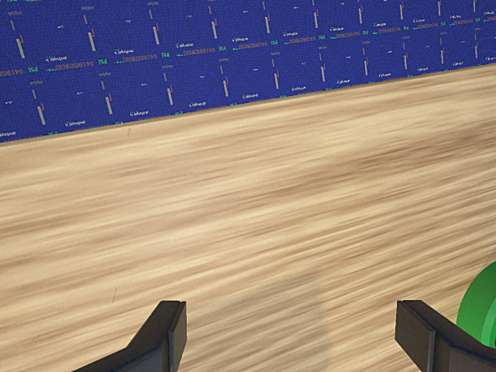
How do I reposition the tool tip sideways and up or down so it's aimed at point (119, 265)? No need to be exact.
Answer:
Left by 8cm, then up by 0cm.
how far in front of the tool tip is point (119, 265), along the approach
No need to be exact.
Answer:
5cm.
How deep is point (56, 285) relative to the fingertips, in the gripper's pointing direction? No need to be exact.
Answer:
4cm.
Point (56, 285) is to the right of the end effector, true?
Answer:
No.
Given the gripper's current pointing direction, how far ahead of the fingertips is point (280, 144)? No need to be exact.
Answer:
6cm.
